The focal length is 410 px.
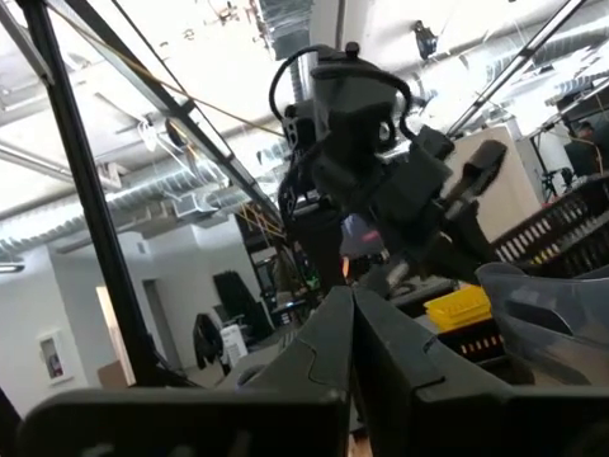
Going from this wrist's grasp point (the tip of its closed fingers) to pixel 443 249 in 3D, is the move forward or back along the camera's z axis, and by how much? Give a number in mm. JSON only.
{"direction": "forward", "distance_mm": 231}

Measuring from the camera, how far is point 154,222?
4954 mm

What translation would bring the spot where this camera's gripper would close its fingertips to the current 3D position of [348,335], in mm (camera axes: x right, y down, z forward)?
(-5, 1, -33)

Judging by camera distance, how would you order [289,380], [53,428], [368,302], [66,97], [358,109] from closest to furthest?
[53,428]
[289,380]
[368,302]
[358,109]
[66,97]

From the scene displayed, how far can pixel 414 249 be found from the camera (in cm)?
33.9

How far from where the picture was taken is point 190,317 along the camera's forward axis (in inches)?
185.66

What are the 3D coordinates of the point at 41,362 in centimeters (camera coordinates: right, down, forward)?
(-282.0, 143.5, 443.2)

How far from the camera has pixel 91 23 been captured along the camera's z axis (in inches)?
59.88

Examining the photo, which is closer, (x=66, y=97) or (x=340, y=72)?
(x=340, y=72)

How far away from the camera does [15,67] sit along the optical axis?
8.334 ft

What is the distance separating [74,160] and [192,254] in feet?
13.836

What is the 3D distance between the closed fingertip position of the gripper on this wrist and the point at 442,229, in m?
0.258

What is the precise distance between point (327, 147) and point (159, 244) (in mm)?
4857

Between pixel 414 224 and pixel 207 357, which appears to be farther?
pixel 207 357

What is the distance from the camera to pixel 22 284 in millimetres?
4556

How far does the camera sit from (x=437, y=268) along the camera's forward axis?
342mm

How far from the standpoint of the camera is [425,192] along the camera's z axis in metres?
0.324

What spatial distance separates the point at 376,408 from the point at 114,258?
0.756 meters

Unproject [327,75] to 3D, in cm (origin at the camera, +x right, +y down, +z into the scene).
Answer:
(2.0, -12.8, 34.3)

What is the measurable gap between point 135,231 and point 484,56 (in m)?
4.213

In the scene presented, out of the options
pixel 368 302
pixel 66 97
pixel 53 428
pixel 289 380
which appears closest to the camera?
pixel 53 428

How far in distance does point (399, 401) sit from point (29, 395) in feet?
17.952

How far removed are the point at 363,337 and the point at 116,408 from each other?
2.31 inches

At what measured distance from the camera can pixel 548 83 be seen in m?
4.375

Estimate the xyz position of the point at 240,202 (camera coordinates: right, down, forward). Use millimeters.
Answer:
(-750, -306, 4871)

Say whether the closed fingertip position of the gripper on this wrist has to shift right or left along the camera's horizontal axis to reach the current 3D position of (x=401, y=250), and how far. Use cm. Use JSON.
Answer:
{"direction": "right", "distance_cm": 6.9}

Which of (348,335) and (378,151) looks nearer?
(348,335)
